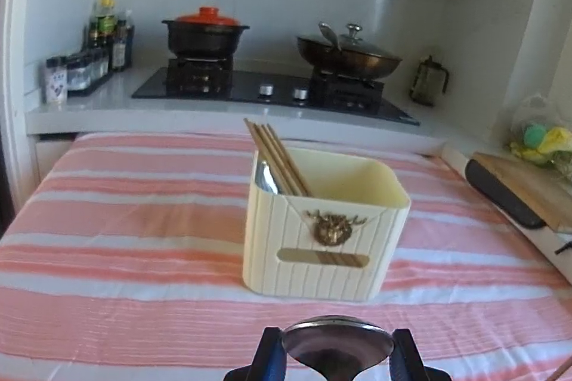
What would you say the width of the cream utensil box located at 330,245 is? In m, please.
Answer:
0.153m.
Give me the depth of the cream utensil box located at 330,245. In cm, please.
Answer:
36.3cm.
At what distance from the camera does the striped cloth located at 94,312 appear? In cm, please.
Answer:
30.8cm.
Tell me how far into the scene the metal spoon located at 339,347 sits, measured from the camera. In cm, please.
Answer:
10.9cm.
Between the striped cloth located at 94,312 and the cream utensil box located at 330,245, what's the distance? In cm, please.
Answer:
25.2cm.
